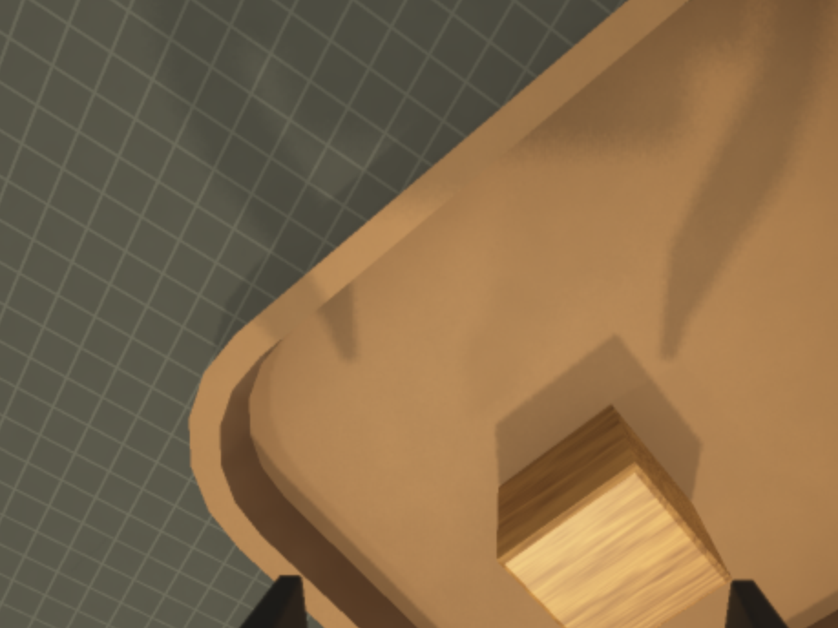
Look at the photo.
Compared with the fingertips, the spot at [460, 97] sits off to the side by 13 mm left.
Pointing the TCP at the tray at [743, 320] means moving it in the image up.
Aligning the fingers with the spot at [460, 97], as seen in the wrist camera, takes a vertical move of 89 mm up.
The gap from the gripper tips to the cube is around 38 mm.
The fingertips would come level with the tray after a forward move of 71 mm.
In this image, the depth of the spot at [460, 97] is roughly 157 mm.
